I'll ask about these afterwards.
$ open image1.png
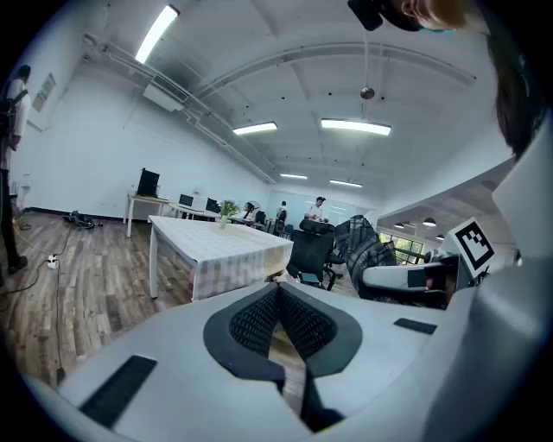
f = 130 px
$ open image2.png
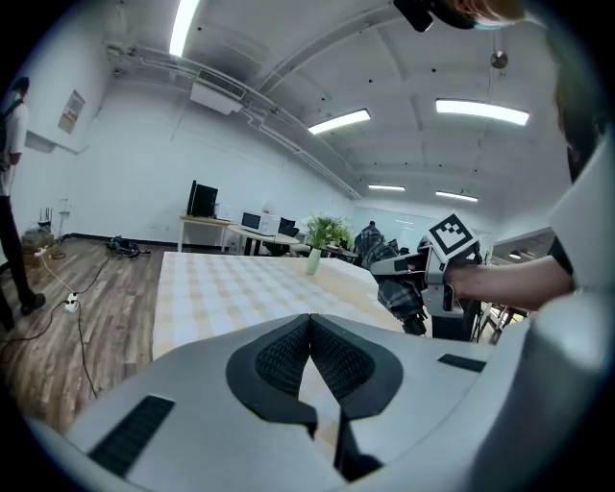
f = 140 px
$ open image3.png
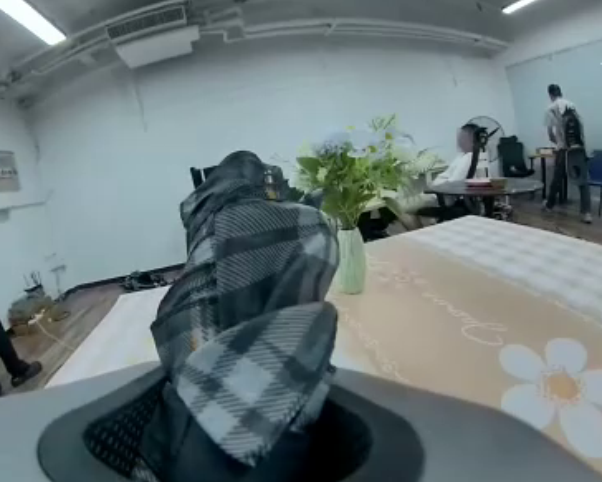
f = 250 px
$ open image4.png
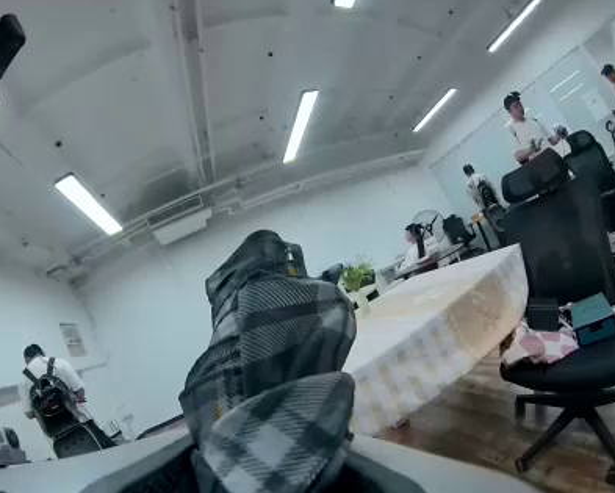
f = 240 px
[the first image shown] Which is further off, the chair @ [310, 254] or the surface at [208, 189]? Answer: The surface at [208, 189]
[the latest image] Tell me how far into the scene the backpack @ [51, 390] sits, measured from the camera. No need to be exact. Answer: ~0.6 m
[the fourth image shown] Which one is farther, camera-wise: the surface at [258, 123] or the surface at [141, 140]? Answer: The surface at [258, 123]
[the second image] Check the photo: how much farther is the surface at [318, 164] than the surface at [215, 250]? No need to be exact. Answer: ~0.6 m
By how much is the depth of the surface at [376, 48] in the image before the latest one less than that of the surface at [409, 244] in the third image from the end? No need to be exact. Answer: 0.9 m
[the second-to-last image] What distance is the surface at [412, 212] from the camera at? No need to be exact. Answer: ~2.1 m
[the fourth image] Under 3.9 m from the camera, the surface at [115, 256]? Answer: Yes
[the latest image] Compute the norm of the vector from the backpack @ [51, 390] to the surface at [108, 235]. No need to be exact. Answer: ~2.0 m
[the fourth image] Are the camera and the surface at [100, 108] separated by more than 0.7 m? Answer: Yes
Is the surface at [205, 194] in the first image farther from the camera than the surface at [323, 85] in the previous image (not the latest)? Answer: Yes
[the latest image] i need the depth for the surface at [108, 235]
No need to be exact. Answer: ~2.2 m
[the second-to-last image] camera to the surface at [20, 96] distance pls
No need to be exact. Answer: ~1.3 m
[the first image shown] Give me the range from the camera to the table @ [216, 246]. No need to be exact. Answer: ~0.5 m
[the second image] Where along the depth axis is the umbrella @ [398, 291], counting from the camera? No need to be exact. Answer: ~0.2 m
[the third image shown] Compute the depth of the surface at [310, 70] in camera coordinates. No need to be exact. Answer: ~2.3 m
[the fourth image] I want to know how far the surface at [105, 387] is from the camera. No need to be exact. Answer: ~1.8 m
